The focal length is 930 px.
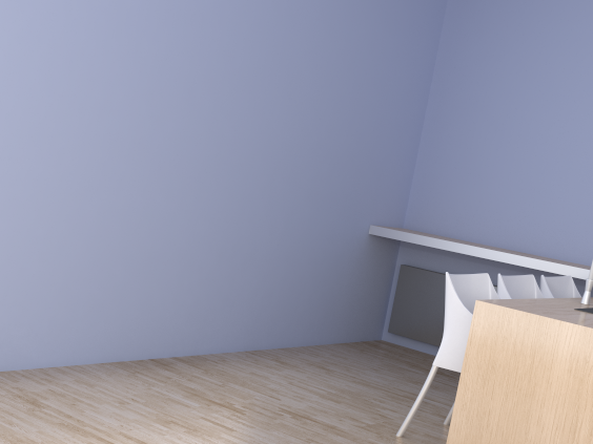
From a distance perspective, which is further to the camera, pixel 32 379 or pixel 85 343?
pixel 85 343

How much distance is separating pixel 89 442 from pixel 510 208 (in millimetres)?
3838

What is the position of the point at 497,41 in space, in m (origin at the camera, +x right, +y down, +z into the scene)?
(1.36, -1.22, 6.54)

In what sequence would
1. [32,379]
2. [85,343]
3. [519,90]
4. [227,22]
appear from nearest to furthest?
1. [32,379]
2. [85,343]
3. [227,22]
4. [519,90]

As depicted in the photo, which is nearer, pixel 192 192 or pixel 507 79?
pixel 192 192

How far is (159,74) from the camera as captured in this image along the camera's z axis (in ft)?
15.2

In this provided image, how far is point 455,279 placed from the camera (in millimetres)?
4452

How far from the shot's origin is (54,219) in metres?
4.25

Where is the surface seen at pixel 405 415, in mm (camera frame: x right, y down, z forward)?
(553, 984, 4734)

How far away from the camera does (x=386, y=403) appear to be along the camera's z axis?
16.1ft

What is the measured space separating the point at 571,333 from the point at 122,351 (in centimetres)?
224

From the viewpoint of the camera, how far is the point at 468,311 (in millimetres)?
4175

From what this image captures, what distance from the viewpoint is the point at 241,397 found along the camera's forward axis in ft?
14.7

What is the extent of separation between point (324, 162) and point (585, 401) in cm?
265

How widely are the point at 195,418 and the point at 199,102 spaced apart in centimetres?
174

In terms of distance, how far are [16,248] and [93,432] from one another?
1.02 m

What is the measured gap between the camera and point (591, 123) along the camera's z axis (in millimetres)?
6131

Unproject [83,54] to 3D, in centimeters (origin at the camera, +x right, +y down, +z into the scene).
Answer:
(-97, -76, 423)

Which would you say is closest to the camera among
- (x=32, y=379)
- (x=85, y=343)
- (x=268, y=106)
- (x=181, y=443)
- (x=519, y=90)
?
(x=181, y=443)

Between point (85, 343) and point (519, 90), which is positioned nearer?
point (85, 343)

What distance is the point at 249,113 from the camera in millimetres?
5248

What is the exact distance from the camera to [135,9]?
444 cm

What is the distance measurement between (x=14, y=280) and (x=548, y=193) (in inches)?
144
